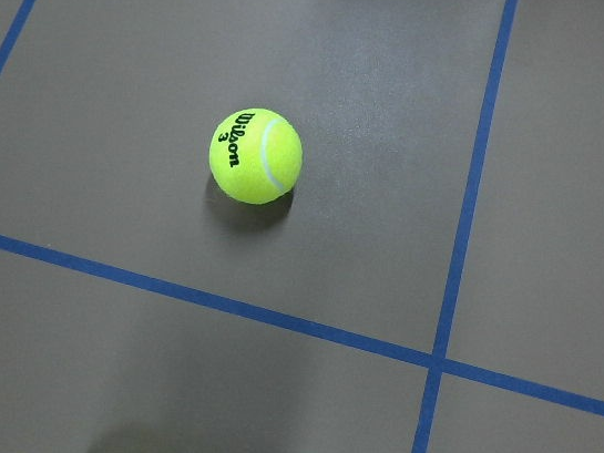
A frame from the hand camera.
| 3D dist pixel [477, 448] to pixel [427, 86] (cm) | 28.3 |
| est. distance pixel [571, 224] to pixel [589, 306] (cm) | 6.4 |
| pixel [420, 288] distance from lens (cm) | 39.2 |
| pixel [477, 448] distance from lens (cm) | 36.9 |
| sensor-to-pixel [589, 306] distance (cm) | 39.3 |
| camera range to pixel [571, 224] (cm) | 40.6 |
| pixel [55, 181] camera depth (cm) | 40.1 |
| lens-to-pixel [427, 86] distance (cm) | 42.8 |
